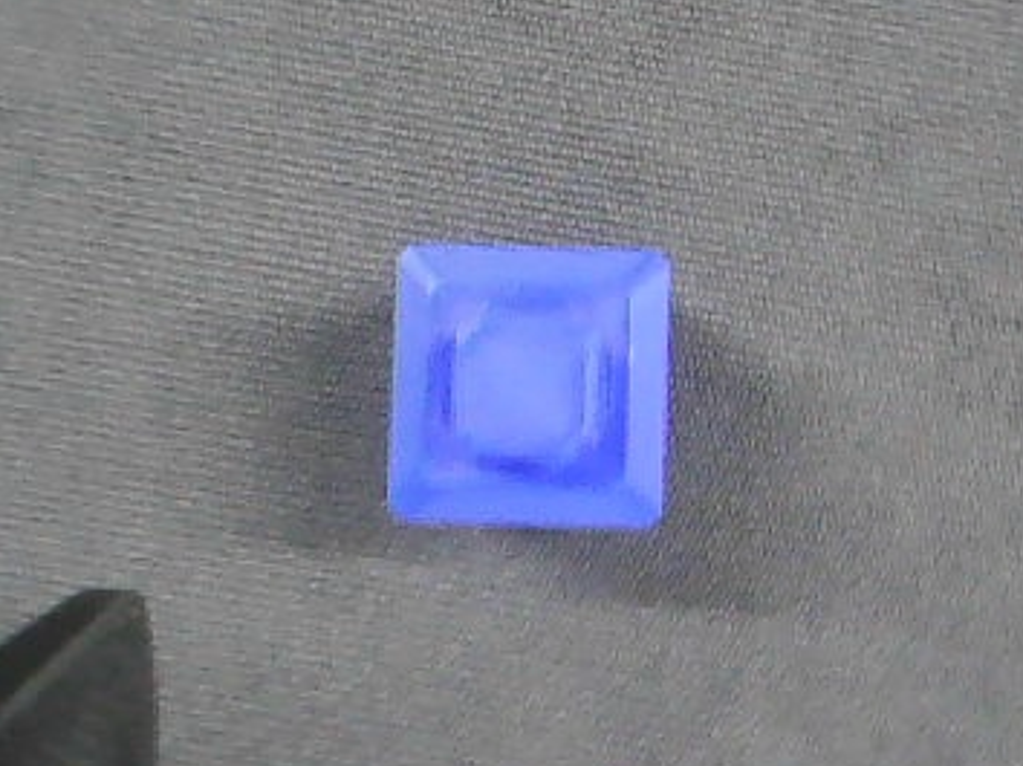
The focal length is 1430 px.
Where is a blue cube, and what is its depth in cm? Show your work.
Pixel: (533, 348)
Opposite edges: (527, 524), (534, 246)
Size in pixels = √((534 − 527)² + (524 − 246)²) = 278 px
Actual size ≈ 4.5 cm
Depth = focal length × actual size ÷ size in pixels = 1430 × 4.5 ÷ 278 = 23.1 cm
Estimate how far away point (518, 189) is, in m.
0.303
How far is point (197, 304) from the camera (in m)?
0.302
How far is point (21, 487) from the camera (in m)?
0.300
